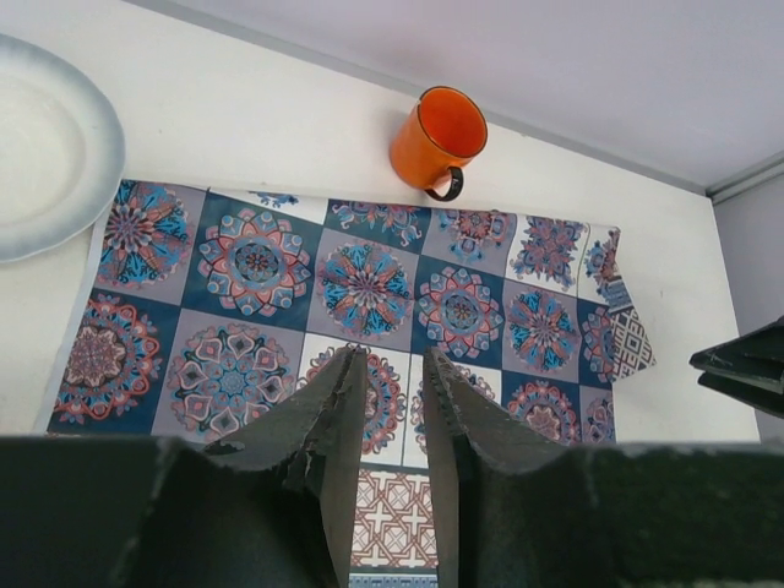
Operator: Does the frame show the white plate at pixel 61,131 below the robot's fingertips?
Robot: No.
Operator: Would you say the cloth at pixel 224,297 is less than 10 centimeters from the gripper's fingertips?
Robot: no
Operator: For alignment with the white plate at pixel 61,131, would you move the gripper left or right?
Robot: Left, as far as I can tell.
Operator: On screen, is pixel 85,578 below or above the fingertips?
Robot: In the photo, pixel 85,578 is below the fingertips.
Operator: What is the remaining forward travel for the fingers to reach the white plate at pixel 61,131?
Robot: 29.9 centimeters.
